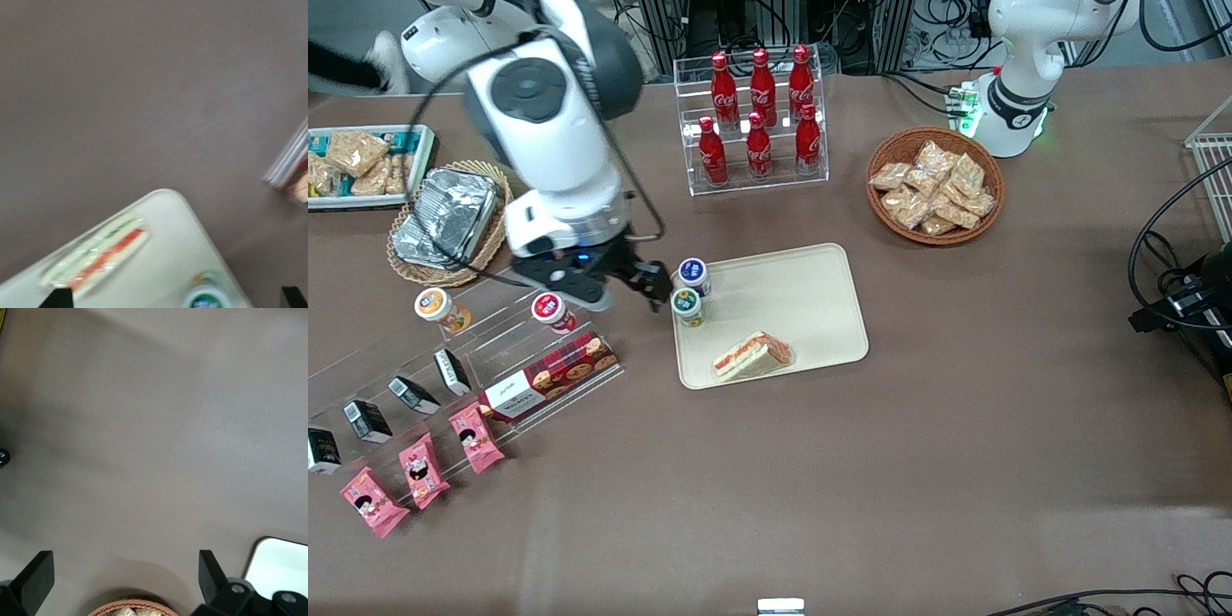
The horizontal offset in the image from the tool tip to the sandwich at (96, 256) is 14.0 centimeters left.
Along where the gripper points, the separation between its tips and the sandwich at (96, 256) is 32.3 centimeters.
